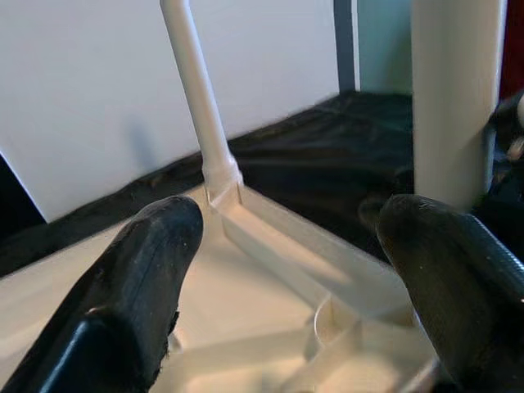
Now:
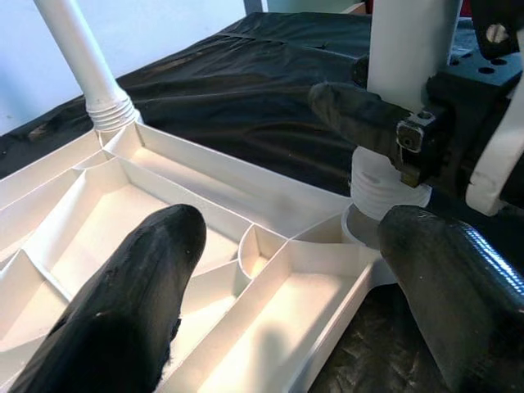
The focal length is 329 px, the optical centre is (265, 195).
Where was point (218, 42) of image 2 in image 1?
[312, 116]
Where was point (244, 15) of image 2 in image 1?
[337, 92]
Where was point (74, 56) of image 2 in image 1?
[201, 130]
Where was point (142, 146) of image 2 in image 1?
[240, 206]
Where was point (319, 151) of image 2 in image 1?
hidden
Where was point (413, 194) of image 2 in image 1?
hidden
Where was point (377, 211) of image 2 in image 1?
hidden
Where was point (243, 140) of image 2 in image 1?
[327, 211]
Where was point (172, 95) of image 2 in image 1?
[268, 161]
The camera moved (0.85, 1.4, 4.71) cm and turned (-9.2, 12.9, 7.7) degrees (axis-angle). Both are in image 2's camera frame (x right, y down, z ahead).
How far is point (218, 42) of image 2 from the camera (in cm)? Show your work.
Same point in image 1: (312, 116)
Lens distortion: small
With the camera's turn undone = (312, 116) rotated by (9.2, -12.9, -7.7) degrees = (223, 57)
Parallax in y = 57 - 42 = 15 px
Pixels from centre = 57 - 195 = -138 px
Depth = (focal length * move down - pixels from centre * move ahead) / parallax = (329 * 1.4 - (-138) * 4.71) / 15 = (460.6 - (-649.98)) / 15 = 1110.58 / 15 = 74.0 cm
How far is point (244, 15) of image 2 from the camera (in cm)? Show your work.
Same point in image 1: (337, 92)
Lens distortion: small
With the camera's turn undone = (337, 92) rotated by (9.2, -12.9, -7.7) degrees = (245, 29)
Parallax in y = 29 - 15 = 14 px
Pixels from centre = 29 - 195 = -166 px
Depth = (focal length * move down - pixels from centre * move ahead) / parallax = (329 * 1.4 - (-166) * 4.71) / 14 = (460.6 - (-781.86)) / 14 = 1242.46 / 14 = 88.7 cm
